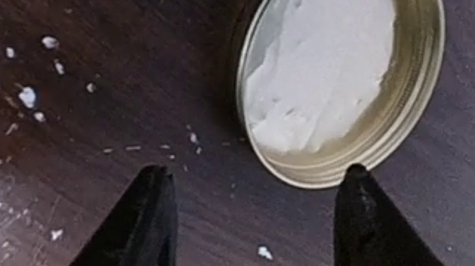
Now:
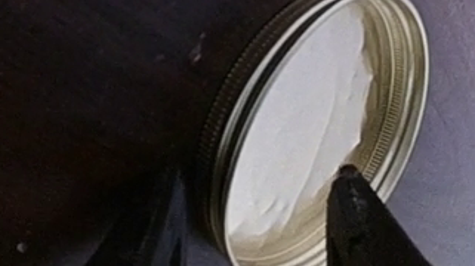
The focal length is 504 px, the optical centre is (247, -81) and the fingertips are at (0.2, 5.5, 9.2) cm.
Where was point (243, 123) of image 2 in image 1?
[259, 20]
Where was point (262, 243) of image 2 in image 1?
[285, 151]
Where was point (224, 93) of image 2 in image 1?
out of view
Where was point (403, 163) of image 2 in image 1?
[422, 104]
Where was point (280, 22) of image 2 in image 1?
out of view
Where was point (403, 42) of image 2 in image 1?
out of view
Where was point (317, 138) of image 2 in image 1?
[338, 62]
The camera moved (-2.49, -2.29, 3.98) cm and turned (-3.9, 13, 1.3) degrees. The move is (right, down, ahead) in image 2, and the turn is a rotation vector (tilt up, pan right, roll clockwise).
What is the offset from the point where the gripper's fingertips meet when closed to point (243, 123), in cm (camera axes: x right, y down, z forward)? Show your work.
Match in image 1: (259, 20)
Lens distortion: large, but it mostly cancels out here
Without the rotation = (259, 20) rotated by (3.9, -13, -1.3) degrees = (146, -13)
Shift in y = -13 - 123 = -136 px
Pixels from centre = -13 - (-81) = 68 px
Depth = (focal length * move down - pixels from centre * move ahead) / shift = (504 * (-2.29) - 68 * 3.98) / (-136) = (-1154.16 - 270.64) / (-136) = -1424.8 / (-136) = 10.5 cm
Right of the camera: about -0.1 cm
Down from the camera: about 4.5 cm
From the fingertips = (right, down, depth) - fingertips = (-0.1, 4.5, 10.5) - (0.2, 5.5, 9.2) = (-0.3, -1.0, 1.3) cm
Between the fingers? maybe
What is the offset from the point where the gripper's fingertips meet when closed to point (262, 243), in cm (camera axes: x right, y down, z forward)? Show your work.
Match in image 1: (285, 151)
Lens distortion: too large to triangulate
Estimated depth: about 11.4 cm
Right of the camera: about 0.4 cm
Down from the camera: about 8.6 cm
From the fingertips = (right, down, depth) - fingertips = (0.4, 8.6, 11.4) - (0.2, 5.5, 9.2) = (0.2, 3.1, 2.2) cm
Between the fingers? no
